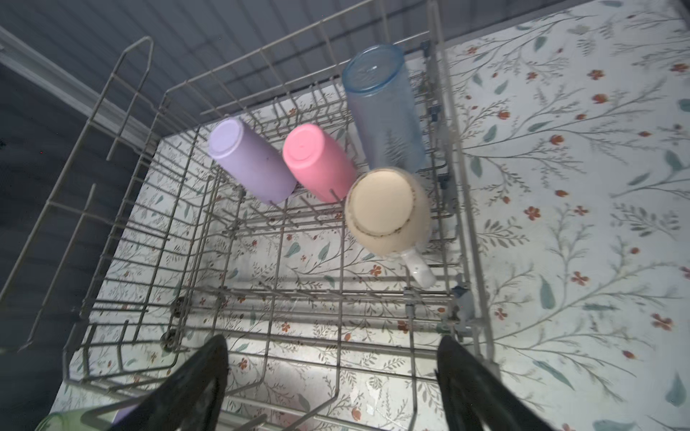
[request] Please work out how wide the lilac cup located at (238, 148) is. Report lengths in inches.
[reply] About 2.7 inches, judging by the image.
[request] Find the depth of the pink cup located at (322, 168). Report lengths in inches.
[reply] Roughly 11.9 inches.
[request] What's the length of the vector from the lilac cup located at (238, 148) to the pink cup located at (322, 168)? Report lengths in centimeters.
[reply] It comes to 11.6 centimeters.
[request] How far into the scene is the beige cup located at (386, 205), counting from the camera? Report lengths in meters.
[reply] Roughly 0.235 meters from the viewpoint.
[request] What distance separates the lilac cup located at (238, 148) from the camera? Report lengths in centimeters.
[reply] Approximately 32.1 centimeters.
